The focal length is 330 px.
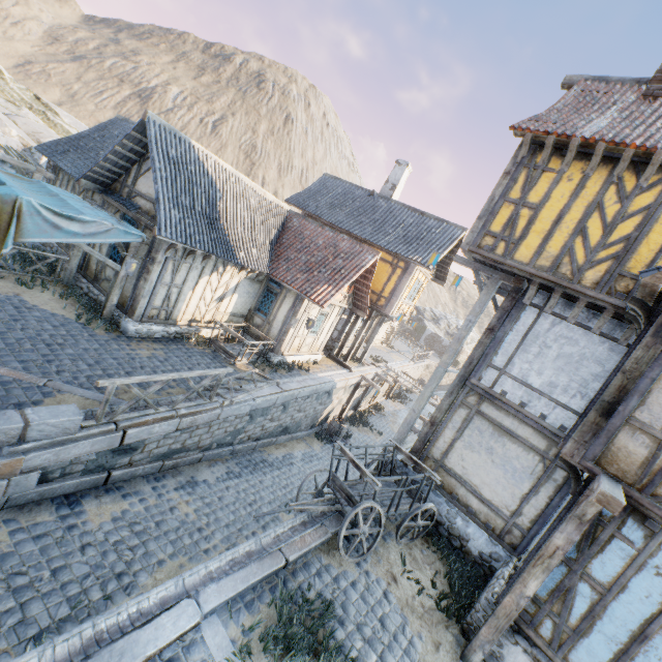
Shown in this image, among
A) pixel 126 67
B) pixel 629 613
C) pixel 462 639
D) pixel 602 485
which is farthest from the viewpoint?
pixel 126 67

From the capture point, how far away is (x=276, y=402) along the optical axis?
39.1 ft

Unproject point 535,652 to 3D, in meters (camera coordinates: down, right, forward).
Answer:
(5.44, 3.46, 5.60)

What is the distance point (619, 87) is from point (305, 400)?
14.2m

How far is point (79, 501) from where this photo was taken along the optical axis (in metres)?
6.48

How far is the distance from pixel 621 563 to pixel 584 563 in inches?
18.9

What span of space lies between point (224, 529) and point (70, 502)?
3285mm

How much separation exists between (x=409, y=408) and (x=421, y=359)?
25.3 ft

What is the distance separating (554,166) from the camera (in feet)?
25.8

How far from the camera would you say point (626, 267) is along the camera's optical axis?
6879mm

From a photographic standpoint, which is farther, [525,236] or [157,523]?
[525,236]

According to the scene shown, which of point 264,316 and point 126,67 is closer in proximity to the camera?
point 264,316

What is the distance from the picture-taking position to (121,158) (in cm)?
1112

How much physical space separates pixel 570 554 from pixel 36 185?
1526 centimetres

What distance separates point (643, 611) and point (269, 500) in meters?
8.37

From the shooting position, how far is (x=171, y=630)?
163 inches

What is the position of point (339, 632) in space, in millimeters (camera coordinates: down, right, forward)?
(4772, 139, 5238)

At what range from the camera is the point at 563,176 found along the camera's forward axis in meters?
7.73

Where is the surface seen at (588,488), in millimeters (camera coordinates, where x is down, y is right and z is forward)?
(2457, 4004, 5156)

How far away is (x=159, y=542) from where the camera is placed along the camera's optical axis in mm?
6664

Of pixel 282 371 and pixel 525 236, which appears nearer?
pixel 525 236

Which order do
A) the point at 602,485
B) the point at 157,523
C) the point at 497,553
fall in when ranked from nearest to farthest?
1. the point at 602,485
2. the point at 157,523
3. the point at 497,553

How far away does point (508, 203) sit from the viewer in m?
8.33
